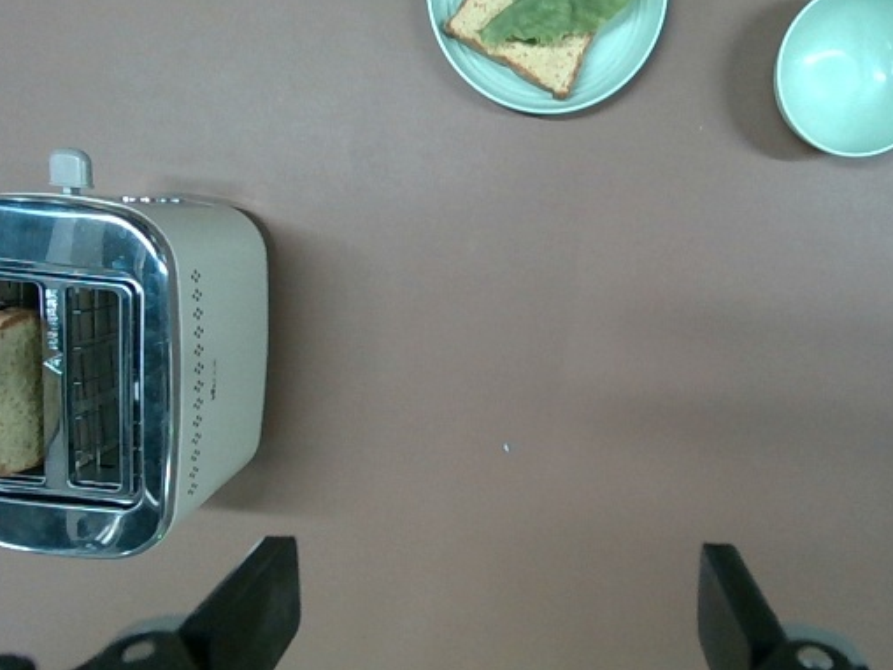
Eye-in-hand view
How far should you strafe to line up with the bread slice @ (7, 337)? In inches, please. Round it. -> 13 in to the left
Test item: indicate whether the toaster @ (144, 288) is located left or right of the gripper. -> left
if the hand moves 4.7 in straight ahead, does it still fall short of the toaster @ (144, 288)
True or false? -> true
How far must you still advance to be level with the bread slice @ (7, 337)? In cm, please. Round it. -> about 27 cm
